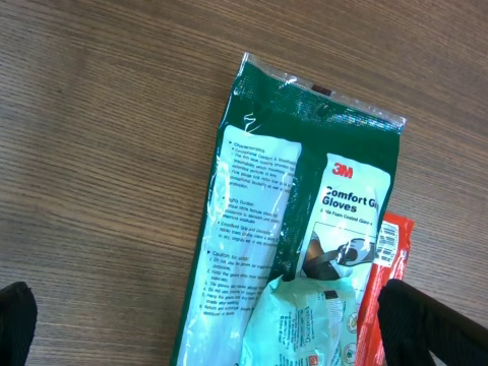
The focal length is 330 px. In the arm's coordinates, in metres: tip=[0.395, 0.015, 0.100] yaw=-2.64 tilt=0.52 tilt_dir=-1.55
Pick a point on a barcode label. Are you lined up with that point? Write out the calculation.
Barcode label: at (388, 232)
Spot straight below the gripper: (161, 239)
Gap right in the picture ≈ 0.163 m
Gap up in the picture ≈ 0.001 m
Picture right, in the arm's axes = (cos(yaw), sin(yaw)) = (cos(-2.64), sin(-2.64)) = (-0.877, -0.481)
Picture up, in the arm's axes = (-sin(yaw), cos(yaw)) = (0.481, -0.877)
Move = gap right · picture right + gap up · picture up = 0.163 · (-0.877, -0.481) + 0.001 · (0.481, -0.877) = (-0.142, -0.079) m
Target = tip + move = (0.395, 0.015) + (-0.142, -0.079) = (0.253, -0.064) m
Distance to move = √((-0.142)² + (-0.079)²) = 0.162 m
Lined up (within 0.02 m)? 0.162 ≥ 0.02, so no
